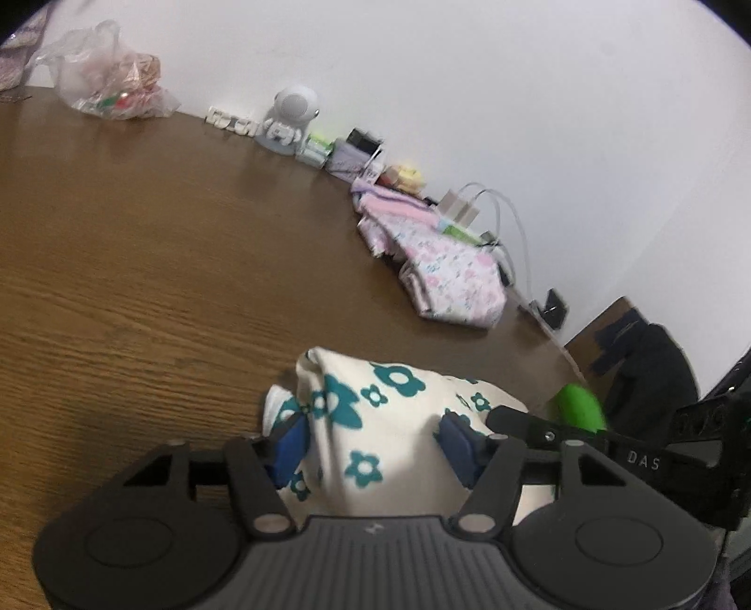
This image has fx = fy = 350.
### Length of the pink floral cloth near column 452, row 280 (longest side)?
7.8 inches

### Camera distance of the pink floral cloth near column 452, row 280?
16.1 inches

